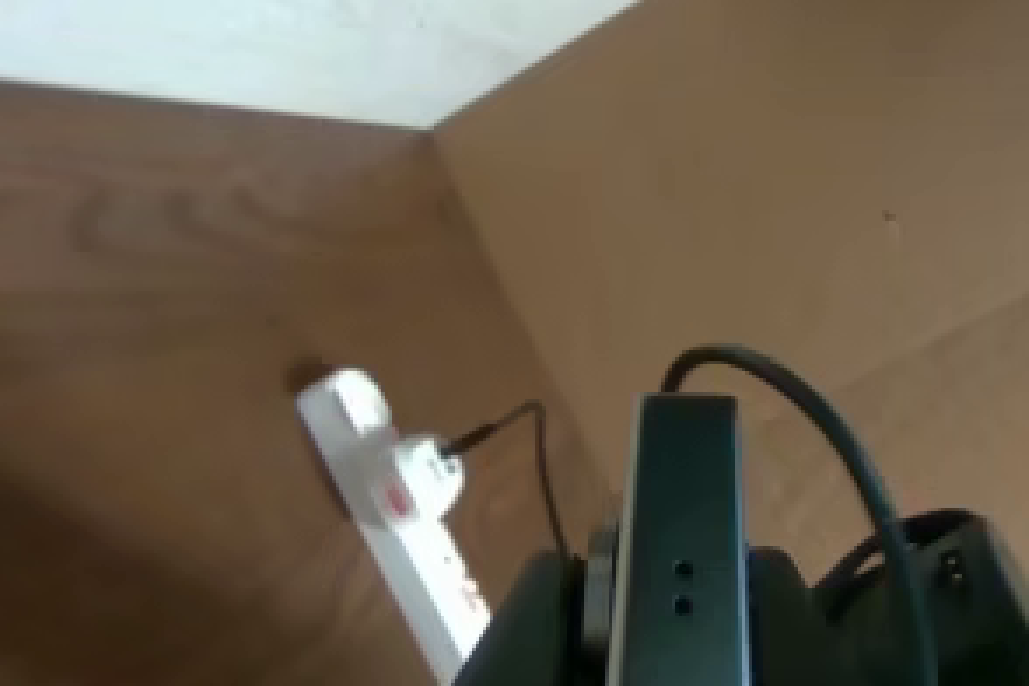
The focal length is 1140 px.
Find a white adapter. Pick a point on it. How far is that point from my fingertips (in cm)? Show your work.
Where the fingertips would meet: pixel (656, 613), depth ≈ 9.5 cm
White adapter: pixel (397, 477), depth ≈ 66.8 cm
Forward = object depth − fingertip depth = 66.8 − 9.5 = 57.3 cm
Right of the fingertips ≈ -15.8 cm
Down from the fingertips ≈ 12.3 cm
Total distance = √(forward² + right² + down²) = √(57.3² + (-15.8)² + 12.3²) = 60.7 cm
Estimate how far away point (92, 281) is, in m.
0.588
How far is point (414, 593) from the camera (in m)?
0.688
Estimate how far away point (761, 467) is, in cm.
106.8
